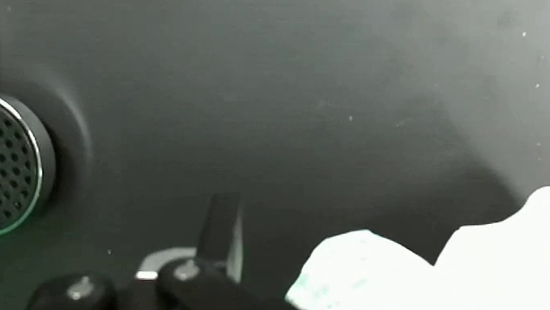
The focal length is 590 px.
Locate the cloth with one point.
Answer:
[476,284]

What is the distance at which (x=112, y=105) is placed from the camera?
373 millimetres

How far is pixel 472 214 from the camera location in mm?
338

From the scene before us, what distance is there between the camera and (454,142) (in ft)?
1.091

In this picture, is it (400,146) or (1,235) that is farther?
(1,235)

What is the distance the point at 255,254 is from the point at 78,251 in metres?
0.120

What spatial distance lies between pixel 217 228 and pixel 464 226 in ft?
0.787

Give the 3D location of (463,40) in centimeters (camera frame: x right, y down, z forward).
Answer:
(10.3, -6.2, 32.1)

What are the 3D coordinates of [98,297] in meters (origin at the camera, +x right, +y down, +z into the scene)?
(-0.031, 0.025, 0.105)

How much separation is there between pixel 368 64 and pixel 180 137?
12.2 cm

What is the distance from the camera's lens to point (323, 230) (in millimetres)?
359

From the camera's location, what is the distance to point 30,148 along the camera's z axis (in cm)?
35.5

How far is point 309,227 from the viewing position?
0.360m

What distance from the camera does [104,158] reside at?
0.380 m

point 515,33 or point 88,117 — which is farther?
point 88,117

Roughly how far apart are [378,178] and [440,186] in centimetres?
3.5

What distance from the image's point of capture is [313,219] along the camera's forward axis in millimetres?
358
